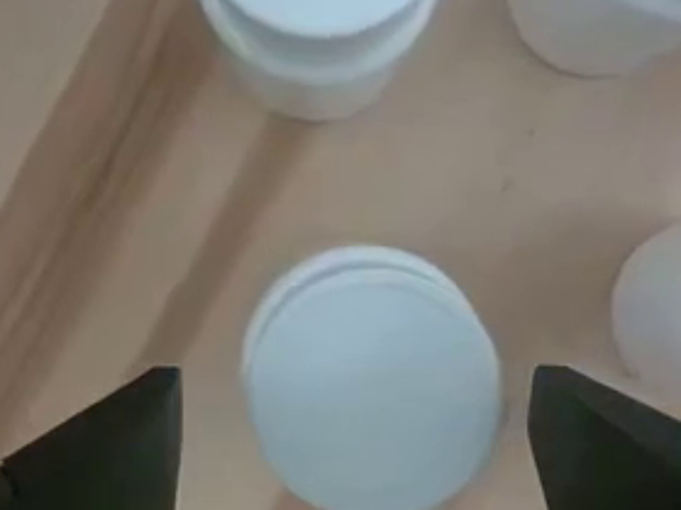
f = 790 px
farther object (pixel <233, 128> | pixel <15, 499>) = pixel <233, 128>
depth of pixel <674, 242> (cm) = 17.0
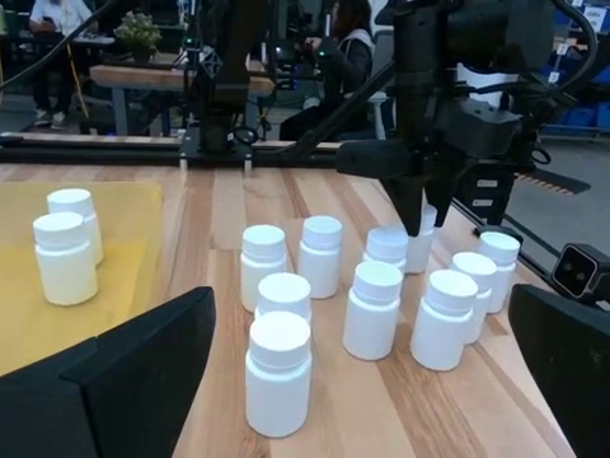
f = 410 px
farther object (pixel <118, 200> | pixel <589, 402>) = pixel <118, 200>
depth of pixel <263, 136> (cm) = 91.2
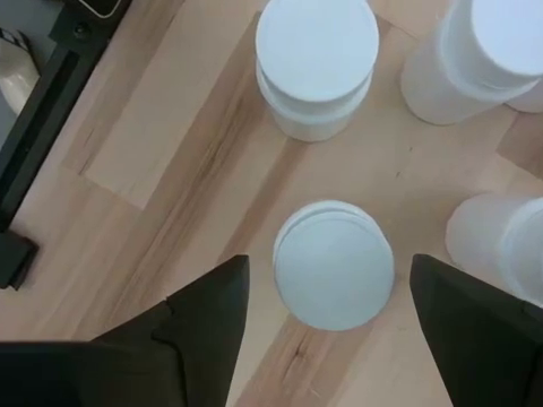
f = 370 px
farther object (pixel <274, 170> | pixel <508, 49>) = pixel <274, 170>
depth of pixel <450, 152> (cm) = 16.9
